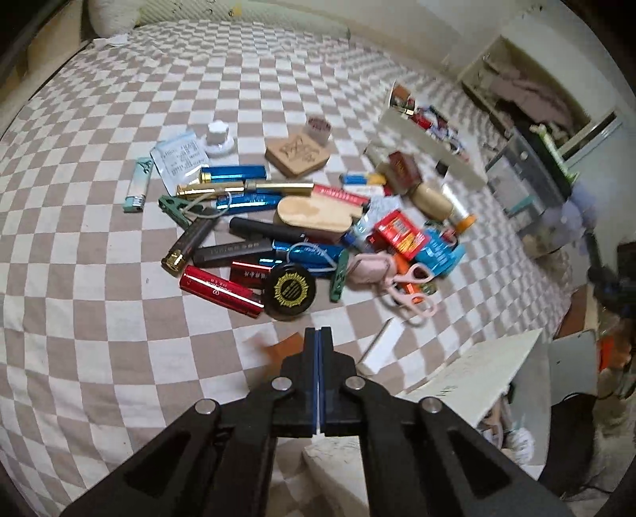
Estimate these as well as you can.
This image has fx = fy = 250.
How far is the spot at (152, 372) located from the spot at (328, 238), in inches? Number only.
8.9
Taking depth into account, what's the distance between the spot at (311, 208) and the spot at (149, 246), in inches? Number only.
7.0
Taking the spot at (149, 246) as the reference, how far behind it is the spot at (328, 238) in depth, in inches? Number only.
2.9
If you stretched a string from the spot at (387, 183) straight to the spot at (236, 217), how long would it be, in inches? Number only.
9.8
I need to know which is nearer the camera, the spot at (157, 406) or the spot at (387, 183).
spot at (157, 406)
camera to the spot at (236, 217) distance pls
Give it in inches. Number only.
9.4
